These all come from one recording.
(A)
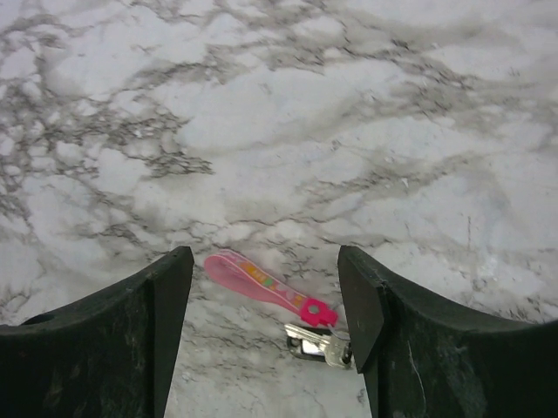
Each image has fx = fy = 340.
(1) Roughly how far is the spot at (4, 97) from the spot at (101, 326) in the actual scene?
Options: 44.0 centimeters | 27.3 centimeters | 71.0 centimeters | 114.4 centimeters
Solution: 44.0 centimeters
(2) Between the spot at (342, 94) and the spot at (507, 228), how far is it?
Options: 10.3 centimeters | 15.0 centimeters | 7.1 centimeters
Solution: 15.0 centimeters
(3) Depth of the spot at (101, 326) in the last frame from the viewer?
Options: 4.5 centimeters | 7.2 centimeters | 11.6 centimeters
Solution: 7.2 centimeters
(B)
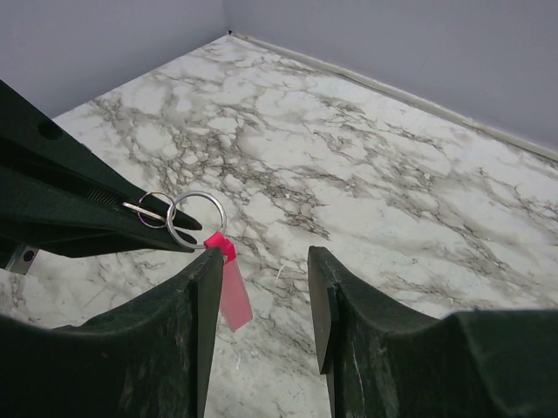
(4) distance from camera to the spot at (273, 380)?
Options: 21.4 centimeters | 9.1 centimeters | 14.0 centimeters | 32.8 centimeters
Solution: 32.8 centimeters
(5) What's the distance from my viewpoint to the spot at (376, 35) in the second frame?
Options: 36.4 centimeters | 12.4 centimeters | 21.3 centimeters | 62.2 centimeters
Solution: 62.2 centimeters
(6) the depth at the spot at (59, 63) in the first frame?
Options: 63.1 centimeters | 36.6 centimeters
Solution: 36.6 centimeters
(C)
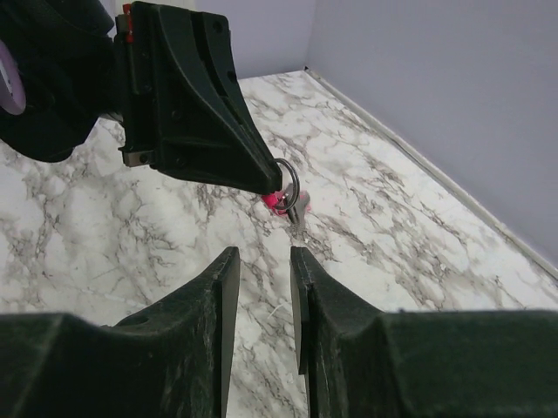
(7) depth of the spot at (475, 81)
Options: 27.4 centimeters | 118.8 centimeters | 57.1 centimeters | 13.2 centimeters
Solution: 57.1 centimeters
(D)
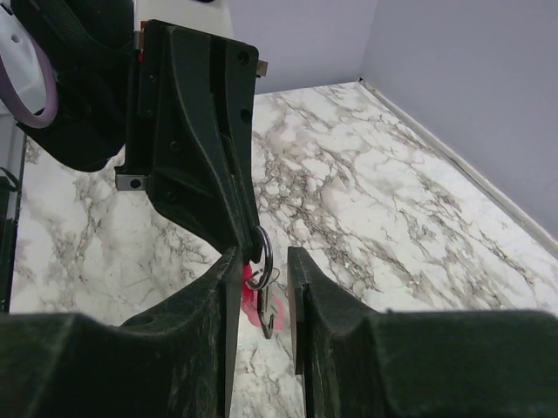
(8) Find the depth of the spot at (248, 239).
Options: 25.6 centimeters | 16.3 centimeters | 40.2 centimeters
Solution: 16.3 centimeters
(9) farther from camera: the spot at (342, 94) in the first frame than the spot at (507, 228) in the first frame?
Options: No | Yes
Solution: Yes
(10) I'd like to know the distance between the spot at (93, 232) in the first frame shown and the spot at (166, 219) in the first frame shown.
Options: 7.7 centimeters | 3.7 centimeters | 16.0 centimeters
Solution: 7.7 centimeters
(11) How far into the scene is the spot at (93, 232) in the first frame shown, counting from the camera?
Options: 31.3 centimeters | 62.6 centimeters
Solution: 31.3 centimeters
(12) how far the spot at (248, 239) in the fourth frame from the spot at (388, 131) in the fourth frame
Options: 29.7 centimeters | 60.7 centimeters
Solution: 60.7 centimeters
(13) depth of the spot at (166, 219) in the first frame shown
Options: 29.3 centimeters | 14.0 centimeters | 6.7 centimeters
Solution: 29.3 centimeters
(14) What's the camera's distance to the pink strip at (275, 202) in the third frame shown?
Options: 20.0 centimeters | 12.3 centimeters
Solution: 20.0 centimeters
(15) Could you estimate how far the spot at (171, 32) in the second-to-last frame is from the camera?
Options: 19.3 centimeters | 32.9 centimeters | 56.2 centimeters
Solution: 19.3 centimeters
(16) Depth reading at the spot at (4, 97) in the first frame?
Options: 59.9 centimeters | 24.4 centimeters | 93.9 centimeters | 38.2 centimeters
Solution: 38.2 centimeters
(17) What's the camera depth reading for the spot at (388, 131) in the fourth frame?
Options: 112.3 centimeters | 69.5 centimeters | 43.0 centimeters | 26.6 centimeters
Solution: 69.5 centimeters
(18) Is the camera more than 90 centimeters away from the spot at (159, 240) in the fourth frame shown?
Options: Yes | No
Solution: No
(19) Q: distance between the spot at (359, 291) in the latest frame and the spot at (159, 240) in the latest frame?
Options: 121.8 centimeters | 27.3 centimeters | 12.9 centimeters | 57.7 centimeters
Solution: 27.3 centimeters
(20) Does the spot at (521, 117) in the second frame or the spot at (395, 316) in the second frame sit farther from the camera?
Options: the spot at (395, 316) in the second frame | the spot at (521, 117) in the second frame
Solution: the spot at (521, 117) in the second frame
